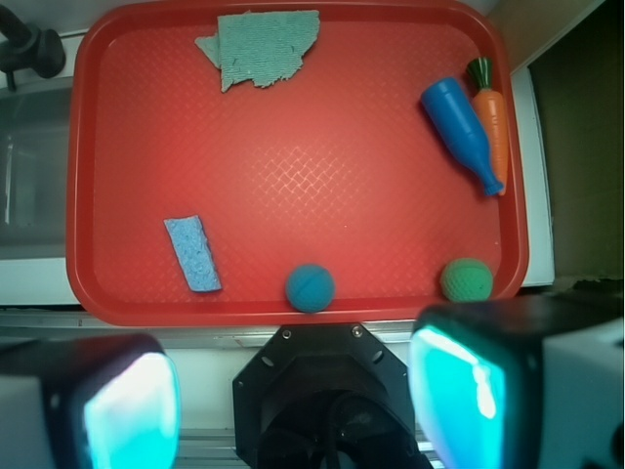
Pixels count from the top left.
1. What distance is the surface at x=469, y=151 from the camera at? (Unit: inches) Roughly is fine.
11 in
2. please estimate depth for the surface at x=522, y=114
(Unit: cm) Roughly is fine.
30 cm
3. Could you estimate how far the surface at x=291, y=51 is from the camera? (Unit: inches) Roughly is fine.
11 in
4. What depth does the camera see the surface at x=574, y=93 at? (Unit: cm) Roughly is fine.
25 cm
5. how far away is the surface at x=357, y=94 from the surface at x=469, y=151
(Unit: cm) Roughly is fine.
11 cm
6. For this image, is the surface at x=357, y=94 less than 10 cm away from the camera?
nope
